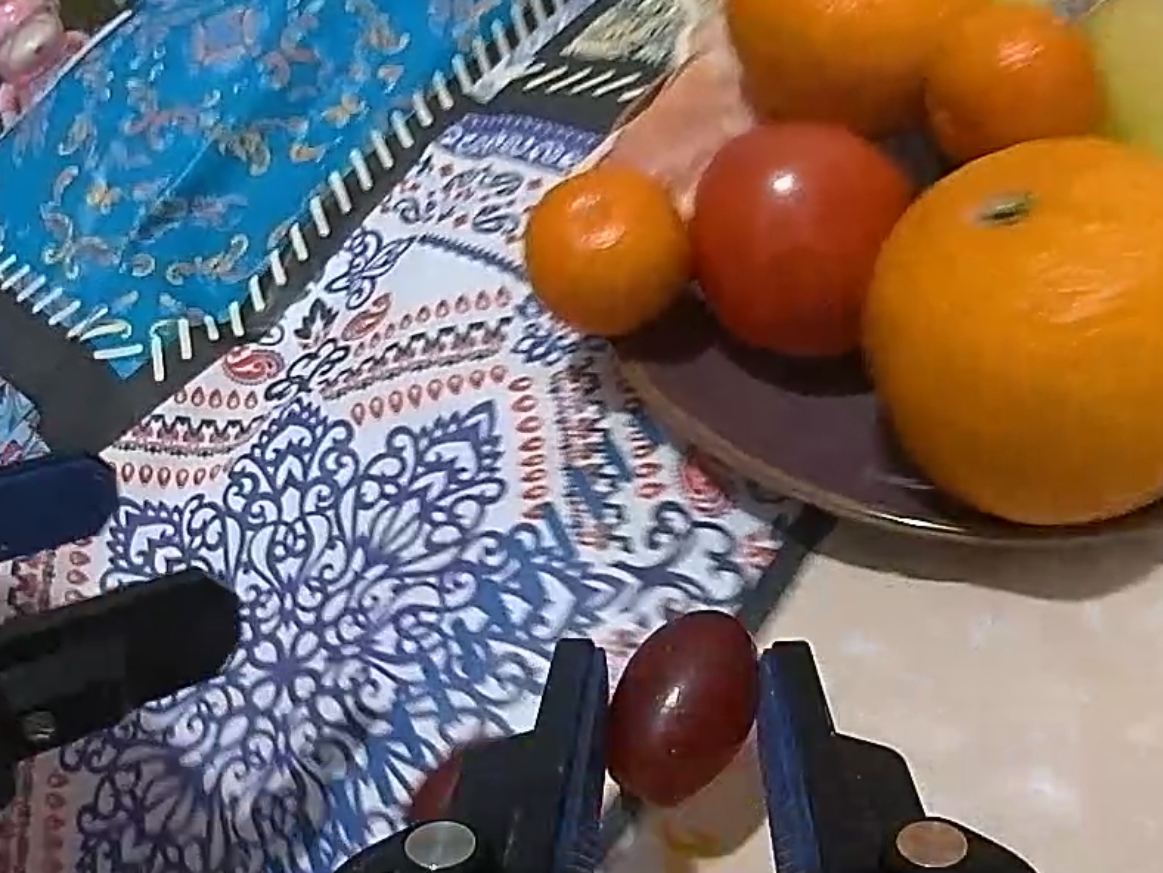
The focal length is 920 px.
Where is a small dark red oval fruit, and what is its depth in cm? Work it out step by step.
Position in the image: (681, 708)
Edges: (670, 806), (695, 611)
Size in the image = sqrt((695 - 670)**2 + (806 - 611)**2) = 197 px
Physical size ~ 2.6 cm
Depth = focal length * physical size / size in the image = 920 * 2.6 / 197 = 12.1 cm
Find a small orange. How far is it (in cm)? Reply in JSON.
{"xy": [607, 250], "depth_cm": 17.0}
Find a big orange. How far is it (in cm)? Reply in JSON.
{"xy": [1054, 331], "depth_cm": 11.9}
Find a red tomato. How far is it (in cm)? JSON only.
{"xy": [799, 238], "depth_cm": 16.5}
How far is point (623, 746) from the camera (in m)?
0.112
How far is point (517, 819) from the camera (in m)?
0.082
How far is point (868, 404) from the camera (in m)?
0.184
